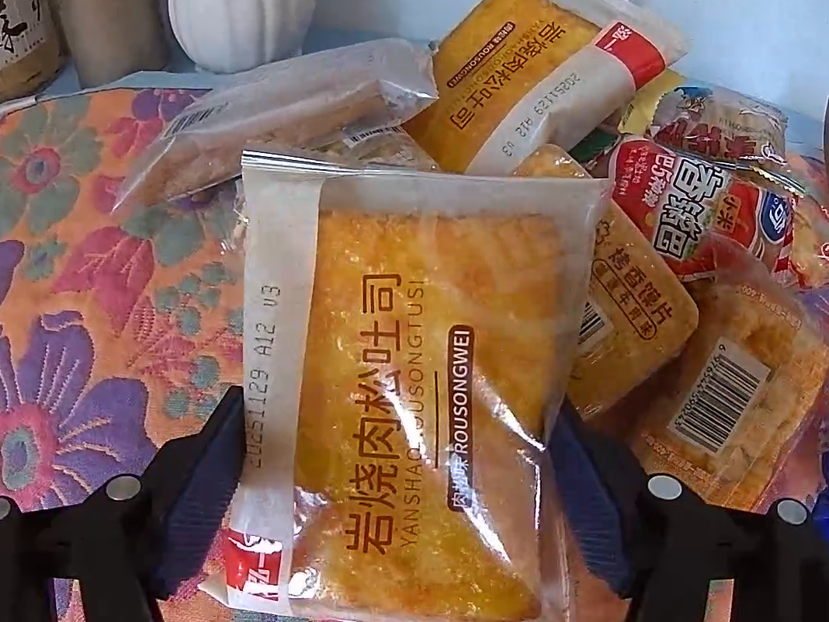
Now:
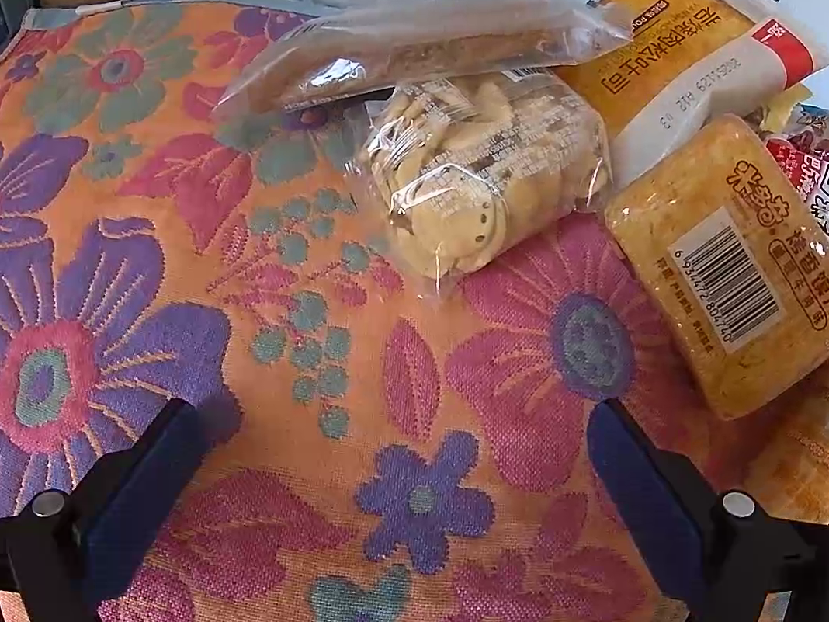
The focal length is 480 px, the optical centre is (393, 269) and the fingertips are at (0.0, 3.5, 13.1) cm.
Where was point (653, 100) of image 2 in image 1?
[496, 129]
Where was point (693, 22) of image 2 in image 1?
[538, 40]
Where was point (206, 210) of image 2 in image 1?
[120, 297]
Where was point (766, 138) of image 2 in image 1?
[619, 144]
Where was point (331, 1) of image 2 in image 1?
[217, 67]
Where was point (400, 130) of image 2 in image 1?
[256, 210]
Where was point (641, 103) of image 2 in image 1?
[486, 134]
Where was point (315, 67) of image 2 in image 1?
[182, 165]
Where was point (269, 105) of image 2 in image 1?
[156, 200]
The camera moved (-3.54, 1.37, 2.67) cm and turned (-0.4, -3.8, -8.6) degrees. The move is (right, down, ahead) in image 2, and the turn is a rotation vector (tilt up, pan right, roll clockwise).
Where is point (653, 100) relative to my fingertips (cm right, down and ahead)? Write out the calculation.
In image 1: (496, 129)
Lens distortion: too large to triangulate
Estimated depth ≈ 15.0 cm
Right of the camera ≈ 9.6 cm
Down from the camera ≈ -6.2 cm
Offset = (right, down, depth) - fingertips = (9.6, -6.2, 15.0) - (0.0, 3.5, 13.1) = (9.6, -9.7, 1.9) cm
Between the fingers? no
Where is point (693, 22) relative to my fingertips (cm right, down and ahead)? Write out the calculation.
In image 1: (538, 40)
Lens distortion: too large to triangulate
Estimated depth ≈ 14.9 cm
Right of the camera ≈ 12.3 cm
Down from the camera ≈ -10.1 cm
Offset = (right, down, depth) - fingertips = (12.3, -10.1, 14.9) - (0.0, 3.5, 13.1) = (12.3, -13.6, 1.8) cm
Between the fingers? no
